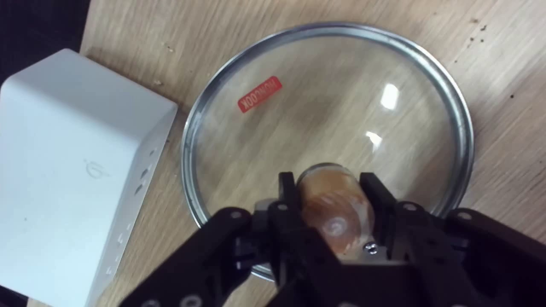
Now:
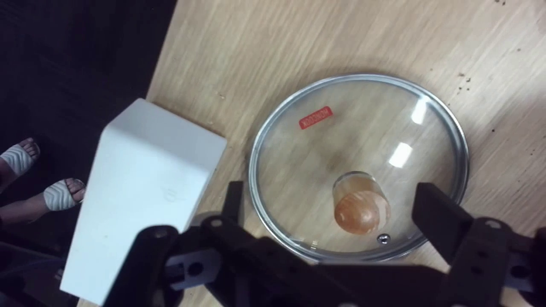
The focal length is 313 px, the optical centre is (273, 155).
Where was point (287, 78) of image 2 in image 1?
[249, 24]
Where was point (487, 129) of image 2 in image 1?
[505, 94]
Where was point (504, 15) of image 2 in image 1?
out of view
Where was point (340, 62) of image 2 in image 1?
[316, 3]
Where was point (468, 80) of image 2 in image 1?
[483, 28]
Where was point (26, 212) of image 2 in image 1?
hidden
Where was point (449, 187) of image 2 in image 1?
[452, 168]
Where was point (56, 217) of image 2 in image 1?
hidden
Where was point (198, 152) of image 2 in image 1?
[132, 117]
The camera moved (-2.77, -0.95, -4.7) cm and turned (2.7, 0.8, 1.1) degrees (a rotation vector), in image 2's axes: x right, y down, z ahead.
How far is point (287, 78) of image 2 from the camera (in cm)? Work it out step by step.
Match in image 1: (249, 24)
Lens distortion: small
Without the rotation = (249, 24) rotated by (-2.7, -0.8, -1.1) degrees = (243, 41)
Shift in x = 243 − 287 = -44 px
Pixels from centre = 243 − 273 = -30 px
Depth = (focal length × move right − pixels from centre × move ahead) ÷ shift = (313 × (-2.77) − (-30) × (-4.7)) ÷ (-44) = (-867.01 − 141) ÷ (-44) = -1008.01 ÷ (-44) = 22.9 cm
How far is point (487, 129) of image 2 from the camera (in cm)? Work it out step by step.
Match in image 1: (505, 94)
Lens distortion: small
Without the rotation = (505, 94) rotated by (-2.7, -0.8, -1.1) degrees = (495, 105)
Shift in y = 105 − 129 = -24 px
Pixels from centre = 105 − 155 = -50 px
Depth = (focal length × move down − pixels from centre × move ahead) ÷ shift = (313 × (-0.95) − (-50) × (-4.7)) ÷ (-24) = (-297.35 − 235) ÷ (-24) = -532.35 ÷ (-24) = 22.2 cm
